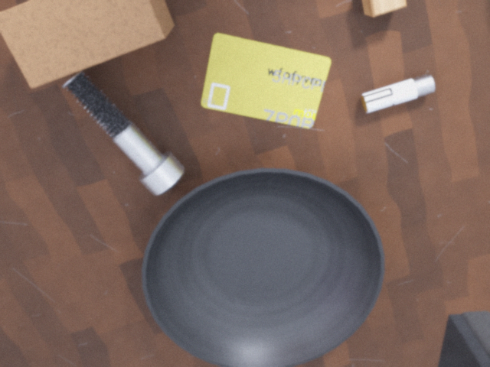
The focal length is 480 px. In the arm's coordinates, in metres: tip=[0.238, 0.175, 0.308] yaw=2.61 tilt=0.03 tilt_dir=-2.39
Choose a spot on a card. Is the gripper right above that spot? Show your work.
Card: at (264, 81)
Going straight down, the gripper lands at: (207, 64)
Offset right in the picture ~ 0.041 m
Offset up in the picture ~ -0.014 m
Picture right, in the arm's axes = (cos(yaw), sin(yaw)) = (cos(2.61), sin(2.61)) = (-0.862, 0.507)
Picture up, in the arm's axes = (-sin(yaw), cos(yaw)) = (-0.507, -0.862)
Move = offset right * picture right + offset up * picture up = 0.041 * (-0.862, 0.507) + (-0.014) * (-0.507, -0.862) = (-0.028, 0.033) m
Goal = tip + move = (0.238, 0.175) + (-0.028, 0.033) = (0.210, 0.208) m
Length of the move = sqrt((-0.028)**2 + 0.033**2) = 0.043 m
Lined up (within 0.02 m)? 0.043 >= 0.02, so no
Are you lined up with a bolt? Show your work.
Bolt: at (128, 138)
Going straight down, the gripper lands at: (207, 64)
Offset right in the picture ~ -0.058 m
Offset up in the picture ~ -0.046 m
Picture right, in the arm's axes = (cos(yaw), sin(yaw)) = (cos(2.61), sin(2.61)) = (-0.862, 0.507)
Picture up, in the arm's axes = (-sin(yaw), cos(yaw)) = (-0.507, -0.862)
Move = offset right * picture right + offset up * picture up = -0.058 * (-0.862, 0.507) + (-0.046) * (-0.507, -0.862) = (0.073, 0.010) m
Goal = tip + move = (0.238, 0.175) + (0.073, 0.010) = (0.311, 0.185) m
Length of the move = sqrt(0.073**2 + 0.010**2) = 0.074 m
Lined up (within 0.02 m)? 0.074 >= 0.02, so no
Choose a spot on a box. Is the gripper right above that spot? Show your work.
Box: at (79, 34)
Going straight down, the gripper lands at: (207, 64)
Offset right in the picture ~ -0.068 m
Offset up in the picture ~ 0.031 m
Picture right, in the arm's axes = (cos(yaw), sin(yaw)) = (cos(2.61), sin(2.61)) = (-0.862, 0.507)
Picture up, in the arm's axes = (-sin(yaw), cos(yaw)) = (-0.507, -0.862)
Move = offset right * picture right + offset up * picture up = -0.068 * (-0.862, 0.507) + 0.031 * (-0.507, -0.862) = (0.043, -0.061) m
Goal = tip + move = (0.238, 0.175) + (0.043, -0.061) = (0.281, 0.114) m
Length of the move = sqrt(0.043**2 + (-0.061)**2) = 0.075 m
Lined up (within 0.02 m)? 0.075 >= 0.02, so no
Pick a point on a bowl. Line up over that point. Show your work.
Bowl: at (262, 269)
Going straight down, the gripper lands at: (207, 64)
Offset right in the picture ~ 0.037 m
Offset up in the picture ~ -0.175 m
Picture right, in the arm's axes = (cos(yaw), sin(yaw)) = (cos(2.61), sin(2.61)) = (-0.862, 0.507)
Picture up, in the arm's axes = (-sin(yaw), cos(yaw)) = (-0.507, -0.862)
Move = offset right * picture right + offset up * picture up = 0.037 * (-0.862, 0.507) + (-0.175) * (-0.507, -0.862) = (0.057, 0.170) m
Goal = tip + move = (0.238, 0.175) + (0.057, 0.170) = (0.295, 0.345) m
Length of the move = sqrt(0.057**2 + 0.170**2) = 0.179 m
Lined up before moving (within 0.02 m)? 0.179 >= 0.02, so no
